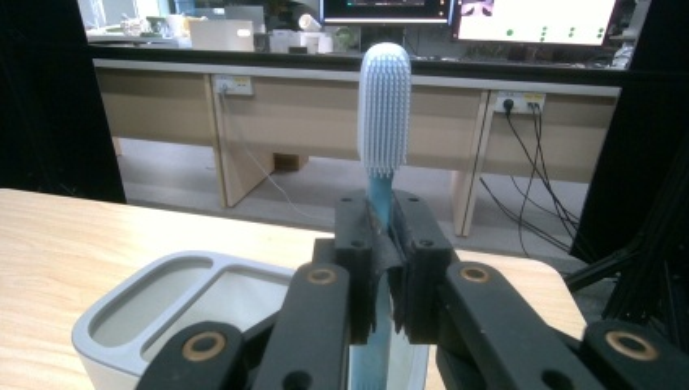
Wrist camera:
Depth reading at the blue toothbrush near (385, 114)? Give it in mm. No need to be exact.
Roughly 88 millimetres.
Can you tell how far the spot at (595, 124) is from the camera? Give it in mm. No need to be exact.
Roughly 1280 millimetres.
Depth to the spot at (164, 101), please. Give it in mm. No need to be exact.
Roughly 1603 millimetres.
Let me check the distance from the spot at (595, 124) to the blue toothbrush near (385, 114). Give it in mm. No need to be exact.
Roughly 1521 millimetres.
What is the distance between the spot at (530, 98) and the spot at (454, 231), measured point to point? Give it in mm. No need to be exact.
Roughly 670 millimetres.
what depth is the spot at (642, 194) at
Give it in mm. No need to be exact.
Roughly 1005 millimetres.
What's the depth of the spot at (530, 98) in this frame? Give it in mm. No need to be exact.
Roughly 1290 millimetres.
